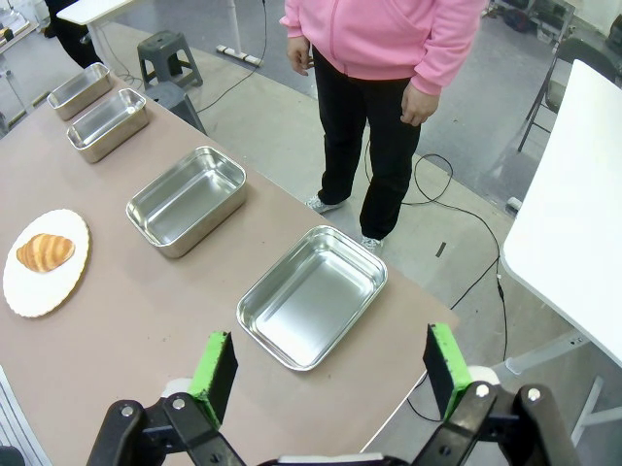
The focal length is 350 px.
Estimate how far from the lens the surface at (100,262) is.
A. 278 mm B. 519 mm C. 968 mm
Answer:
B.
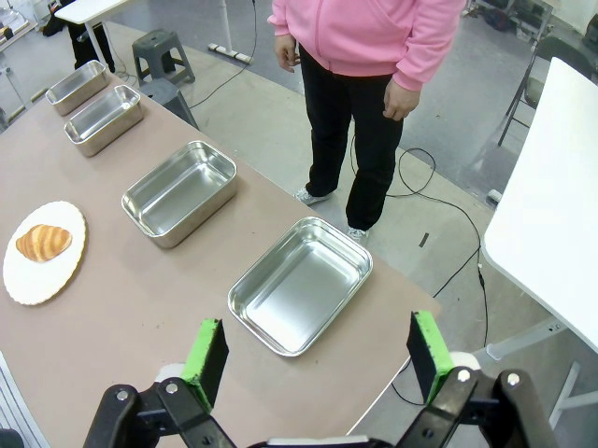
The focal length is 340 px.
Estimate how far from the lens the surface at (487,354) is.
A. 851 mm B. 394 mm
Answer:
A.
